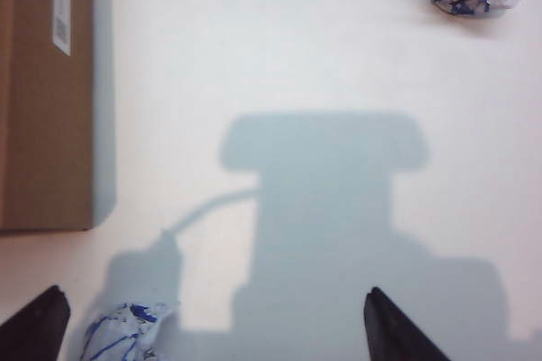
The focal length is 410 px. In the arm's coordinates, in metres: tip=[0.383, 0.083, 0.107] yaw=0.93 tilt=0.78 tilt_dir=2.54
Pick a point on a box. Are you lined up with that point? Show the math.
Box: pixel (26, 118)
Going straight down, the gripper lands at: (243, 275)
Offset right in the picture ≈ -0.064 m
Offset up in the picture ≈ 0.049 m
Picture right, in the arm's axes = (cos(yaw), sin(yaw)) = (cos(0.93), sin(0.93)) = (0.598, 0.802)
Picture up, in the arm's axes = (-sin(yaw), cos(yaw)) = (-0.802, 0.598)
Move = offset right * picture right + offset up * picture up = -0.064 * (0.598, 0.802) + 0.049 * (-0.802, 0.598) = (-0.078, -0.022) m
New position = tip + move = (0.383, 0.083) + (-0.078, -0.022) = (0.305, 0.061) m
Distance to move = sqrt((-0.078)^2 + (-0.022)^2) = 0.081 m
Lined up (within 0.02 m)? 0.081 >= 0.02, so no
